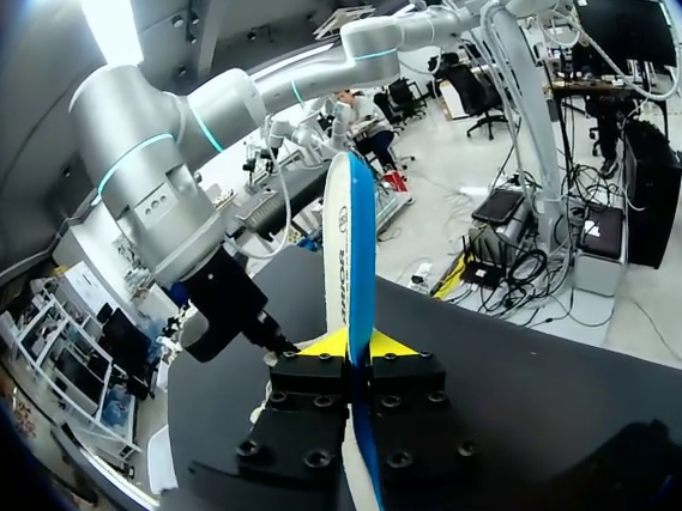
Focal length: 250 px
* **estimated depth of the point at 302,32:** 3.5m
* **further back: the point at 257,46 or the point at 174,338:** The point at 257,46
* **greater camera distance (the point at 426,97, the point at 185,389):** The point at 426,97
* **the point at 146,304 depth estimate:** 3.0m
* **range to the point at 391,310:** 0.4m
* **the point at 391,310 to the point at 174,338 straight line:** 1.6m
